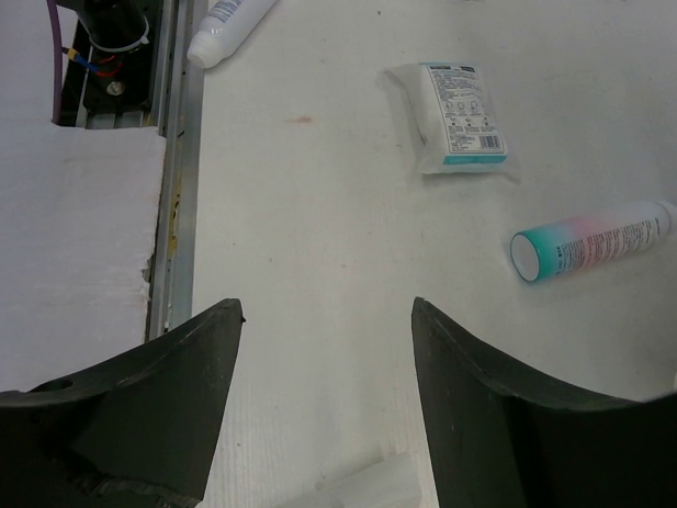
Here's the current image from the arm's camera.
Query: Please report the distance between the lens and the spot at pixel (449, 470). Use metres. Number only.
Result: 0.100
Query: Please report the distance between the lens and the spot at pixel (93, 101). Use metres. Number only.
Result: 0.460
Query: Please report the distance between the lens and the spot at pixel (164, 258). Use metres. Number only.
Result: 0.396
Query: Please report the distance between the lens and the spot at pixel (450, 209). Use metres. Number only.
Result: 0.408
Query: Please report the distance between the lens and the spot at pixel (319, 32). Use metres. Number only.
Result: 0.509
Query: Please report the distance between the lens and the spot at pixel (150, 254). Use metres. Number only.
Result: 0.390
